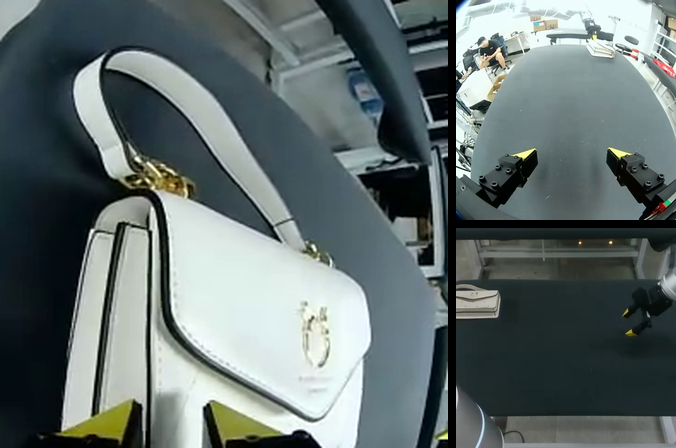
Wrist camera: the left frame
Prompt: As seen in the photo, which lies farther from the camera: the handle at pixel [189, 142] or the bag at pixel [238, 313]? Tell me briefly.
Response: The handle is further.

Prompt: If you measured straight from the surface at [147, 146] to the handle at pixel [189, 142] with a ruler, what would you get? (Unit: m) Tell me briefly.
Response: 0.03 meters or so.

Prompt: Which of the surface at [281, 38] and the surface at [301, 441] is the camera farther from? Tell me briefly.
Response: I'd go with the surface at [281, 38].

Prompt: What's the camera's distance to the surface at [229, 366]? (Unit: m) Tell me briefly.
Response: 0.12 meters, roughly.

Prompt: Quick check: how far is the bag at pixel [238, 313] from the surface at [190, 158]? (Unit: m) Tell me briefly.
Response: Approximately 0.11 meters.

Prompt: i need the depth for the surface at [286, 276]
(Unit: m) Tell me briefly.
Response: It's roughly 0.16 meters from the lens.

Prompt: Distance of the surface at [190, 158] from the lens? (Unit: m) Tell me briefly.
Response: 0.21 meters, roughly.

